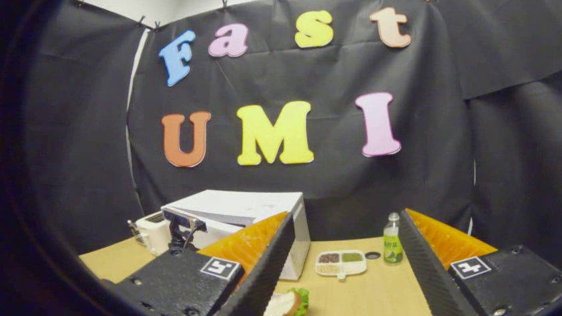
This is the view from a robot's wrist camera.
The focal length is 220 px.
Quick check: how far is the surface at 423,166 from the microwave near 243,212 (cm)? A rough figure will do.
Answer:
The microwave near 243,212 lies at a distance from the surface at 423,166 of about 71 cm.
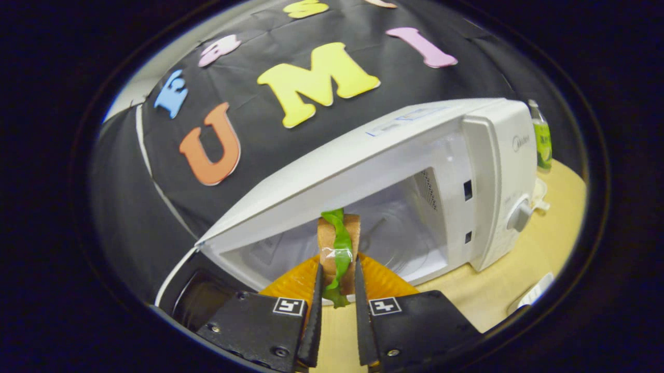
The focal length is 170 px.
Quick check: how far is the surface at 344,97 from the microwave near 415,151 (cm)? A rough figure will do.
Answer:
The microwave near 415,151 lies at a distance from the surface at 344,97 of about 43 cm.
